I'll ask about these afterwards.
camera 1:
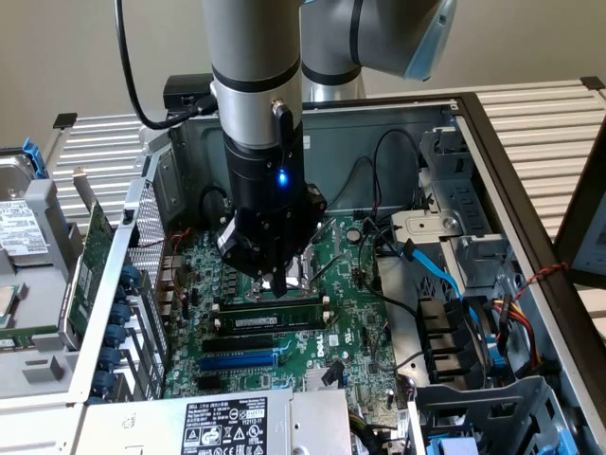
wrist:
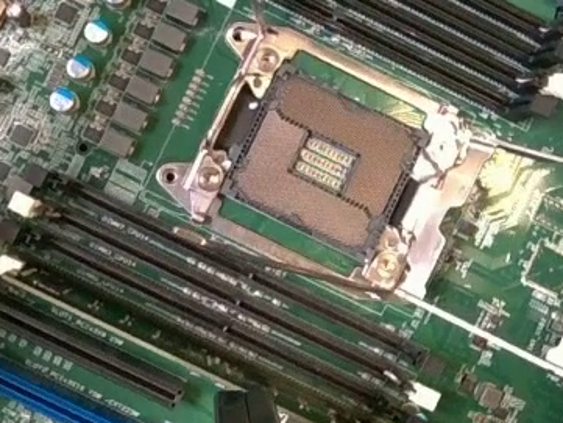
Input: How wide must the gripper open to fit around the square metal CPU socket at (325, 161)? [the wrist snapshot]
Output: Approx. 0.059m
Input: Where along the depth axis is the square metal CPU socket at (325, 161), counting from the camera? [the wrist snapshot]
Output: Approx. 0.220m
